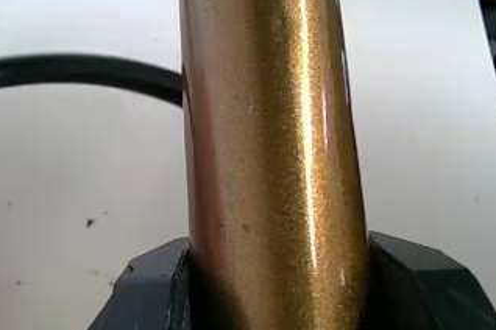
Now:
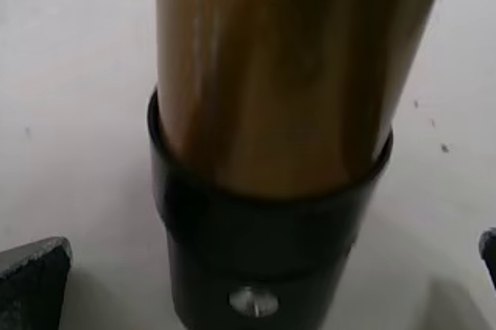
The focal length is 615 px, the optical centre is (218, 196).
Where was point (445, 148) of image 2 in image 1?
hidden
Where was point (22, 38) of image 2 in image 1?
[177, 193]
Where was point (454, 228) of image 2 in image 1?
out of view
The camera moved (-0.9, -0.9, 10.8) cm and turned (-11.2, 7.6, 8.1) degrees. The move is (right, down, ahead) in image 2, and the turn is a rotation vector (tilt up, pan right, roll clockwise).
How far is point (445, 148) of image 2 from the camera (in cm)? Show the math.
Same point in image 1: hidden, so can't triangulate
Depth: about 13.3 cm
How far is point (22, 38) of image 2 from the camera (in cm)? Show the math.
Same point in image 1: (177, 193)
Lens distortion: small
Corrected for the turn = (177, 193) rotated by (11.2, -7.6, -8.1) degrees = (83, 82)
Disparity in x = 83 - 22 = 61 px
Pixels from centre = 83 - 218 = -135 px
Depth = (focal length * move right - pixels from centre * move ahead) / disparity = (615 * (-0.9) - (-135) * 10.8) / 61 = (-553.5 - (-1458)) / 61 = 904.5 / 61 = 14.8 cm
